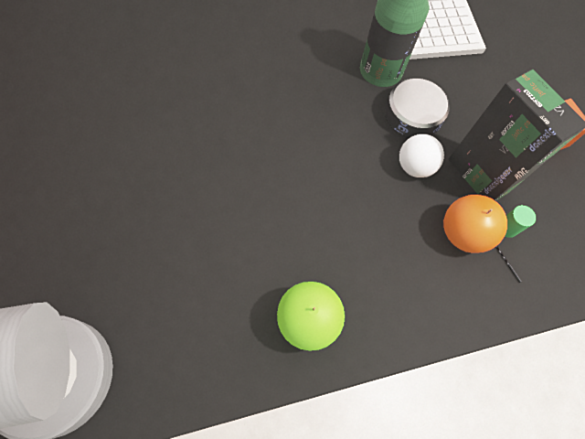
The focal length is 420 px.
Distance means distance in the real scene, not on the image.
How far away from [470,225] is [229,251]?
0.290 meters

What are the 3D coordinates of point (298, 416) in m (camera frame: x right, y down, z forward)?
(0.017, 0.550, 1.185)

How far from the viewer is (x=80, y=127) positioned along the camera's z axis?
58.9 cm

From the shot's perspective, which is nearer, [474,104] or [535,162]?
[535,162]

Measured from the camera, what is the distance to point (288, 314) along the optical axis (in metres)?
0.445

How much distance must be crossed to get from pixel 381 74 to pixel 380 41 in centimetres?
5.6

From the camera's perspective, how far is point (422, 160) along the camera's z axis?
538 millimetres

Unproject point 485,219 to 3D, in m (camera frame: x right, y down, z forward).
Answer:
(0.224, -0.001, 0.492)

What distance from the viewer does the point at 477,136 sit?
1.723 ft

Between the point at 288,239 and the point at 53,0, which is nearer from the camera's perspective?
the point at 288,239

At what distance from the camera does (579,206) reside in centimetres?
57.9

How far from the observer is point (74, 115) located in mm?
596

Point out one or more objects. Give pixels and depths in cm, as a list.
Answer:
- can (416, 108): 58.5 cm
- ball (421, 155): 53.7 cm
- box (515, 135): 47.3 cm
- cylinder (519, 220): 52.1 cm

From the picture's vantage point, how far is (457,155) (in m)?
0.575

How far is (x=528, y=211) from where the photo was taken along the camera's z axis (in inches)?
20.72

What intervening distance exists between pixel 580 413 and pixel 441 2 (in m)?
1.210

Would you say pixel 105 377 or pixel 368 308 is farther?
pixel 368 308

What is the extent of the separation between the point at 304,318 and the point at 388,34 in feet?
1.244
